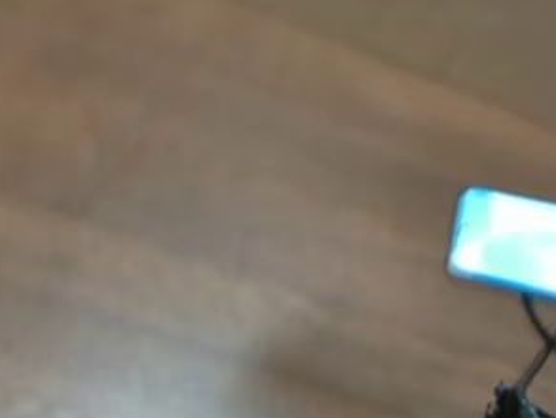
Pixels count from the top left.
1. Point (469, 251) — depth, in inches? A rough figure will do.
16 in from the camera.
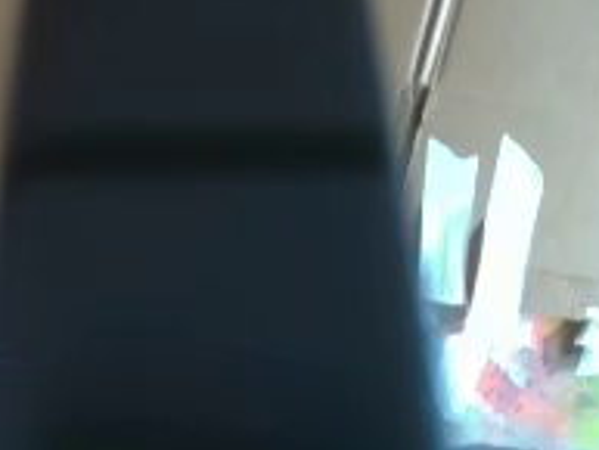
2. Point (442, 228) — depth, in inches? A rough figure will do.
41 in from the camera.
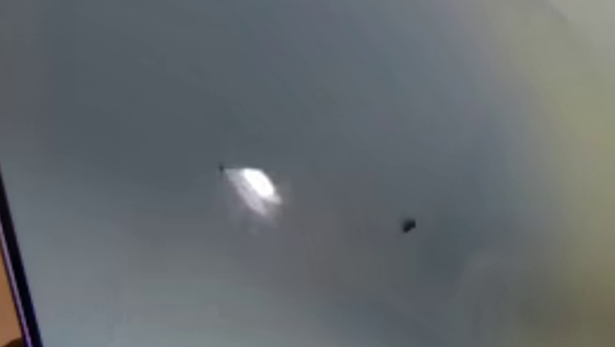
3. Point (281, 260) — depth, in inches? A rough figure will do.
3 in from the camera.
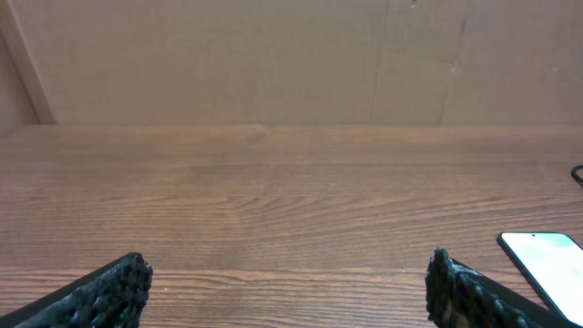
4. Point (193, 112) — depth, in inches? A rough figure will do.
24 in from the camera.
